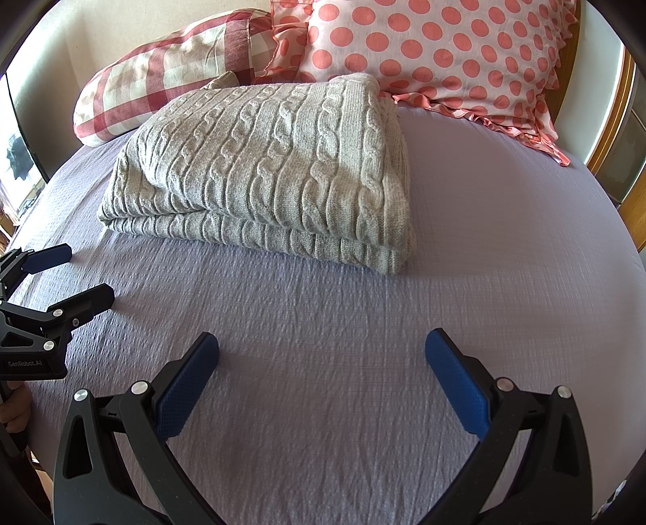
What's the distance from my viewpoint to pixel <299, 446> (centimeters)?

Roughly 8.4 centimeters from the viewpoint.

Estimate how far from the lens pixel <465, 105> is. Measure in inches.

Maybe 10.7 inches.

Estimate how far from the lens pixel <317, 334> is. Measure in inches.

Looks like 4.5 inches.

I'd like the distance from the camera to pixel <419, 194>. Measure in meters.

Roughly 0.170 meters from the viewpoint.

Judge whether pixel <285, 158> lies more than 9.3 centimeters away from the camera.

yes

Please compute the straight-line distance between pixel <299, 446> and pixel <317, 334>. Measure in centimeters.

approx 5.4 centimeters

